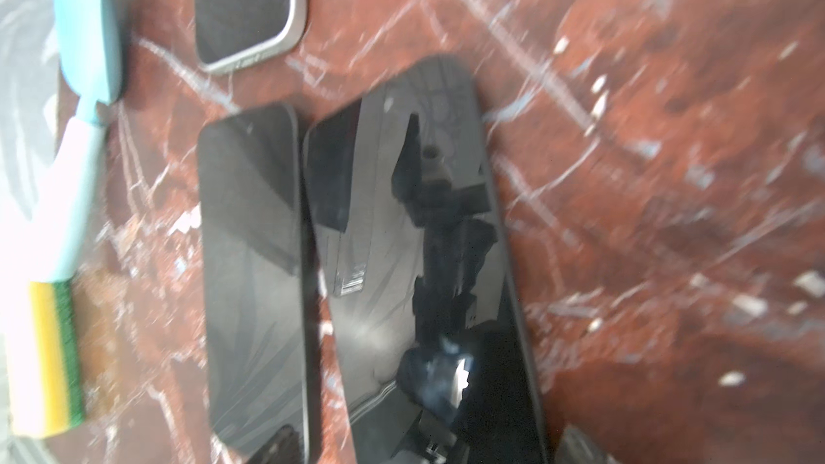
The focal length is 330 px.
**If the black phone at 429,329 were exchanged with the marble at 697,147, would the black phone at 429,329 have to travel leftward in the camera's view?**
no

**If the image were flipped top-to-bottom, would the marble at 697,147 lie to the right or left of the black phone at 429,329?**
right

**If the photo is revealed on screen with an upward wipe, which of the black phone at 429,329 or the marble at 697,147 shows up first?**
the black phone

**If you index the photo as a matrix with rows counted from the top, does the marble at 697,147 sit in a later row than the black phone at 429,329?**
no

